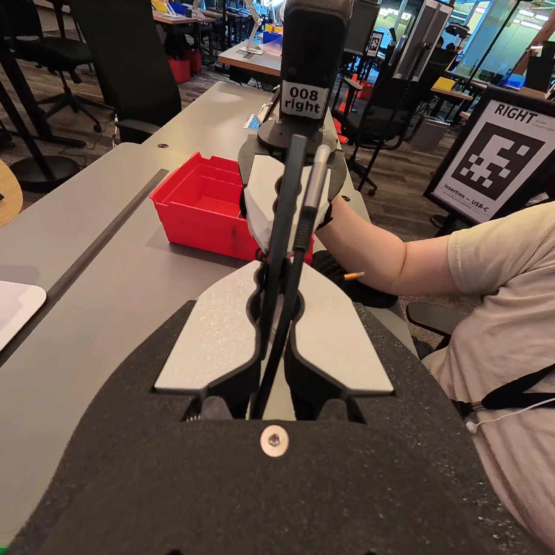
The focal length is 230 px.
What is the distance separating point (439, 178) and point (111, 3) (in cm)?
149.0

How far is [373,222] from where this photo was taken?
2031mm

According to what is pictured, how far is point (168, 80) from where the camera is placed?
1269mm

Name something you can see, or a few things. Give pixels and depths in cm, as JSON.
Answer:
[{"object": "grey table", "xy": [90, 270], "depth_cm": 38.9}, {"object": "thin dark hub", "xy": [285, 210], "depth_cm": 11.3}, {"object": "silver plug", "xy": [316, 177], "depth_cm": 10.3}, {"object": "empty red bin", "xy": [204, 216], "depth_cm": 39.2}]

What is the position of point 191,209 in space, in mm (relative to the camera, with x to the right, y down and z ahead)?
(-142, -112, 385)

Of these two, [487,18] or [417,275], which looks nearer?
[417,275]

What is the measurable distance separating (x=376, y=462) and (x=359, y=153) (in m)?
3.648

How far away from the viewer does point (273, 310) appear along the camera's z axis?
125mm

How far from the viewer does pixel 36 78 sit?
2.769 m

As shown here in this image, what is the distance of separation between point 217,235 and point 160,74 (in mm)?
1365

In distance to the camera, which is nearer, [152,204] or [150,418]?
[150,418]

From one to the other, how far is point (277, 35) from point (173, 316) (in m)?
2.858

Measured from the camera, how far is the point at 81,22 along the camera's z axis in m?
0.892

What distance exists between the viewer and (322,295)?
9.8 cm

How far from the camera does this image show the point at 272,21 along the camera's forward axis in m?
3.690

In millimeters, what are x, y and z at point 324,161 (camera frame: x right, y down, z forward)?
(21, -53, 106)

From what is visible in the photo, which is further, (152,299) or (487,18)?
(487,18)

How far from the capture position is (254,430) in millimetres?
51
